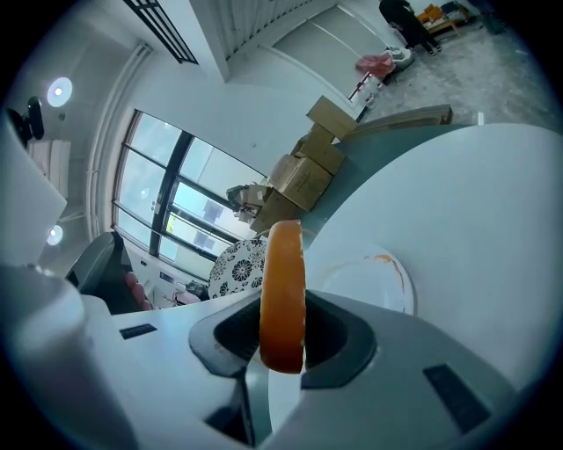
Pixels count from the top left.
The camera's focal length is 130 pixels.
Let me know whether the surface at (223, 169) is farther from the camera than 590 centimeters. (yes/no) No.
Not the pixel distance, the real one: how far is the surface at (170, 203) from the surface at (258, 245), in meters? 3.194 meters.
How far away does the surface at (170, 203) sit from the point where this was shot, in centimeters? 252.5 centimeters.
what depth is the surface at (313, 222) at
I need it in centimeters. 154.4 centimeters.
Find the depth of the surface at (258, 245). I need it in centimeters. 60.6 centimeters.
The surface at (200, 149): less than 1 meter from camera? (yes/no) No.
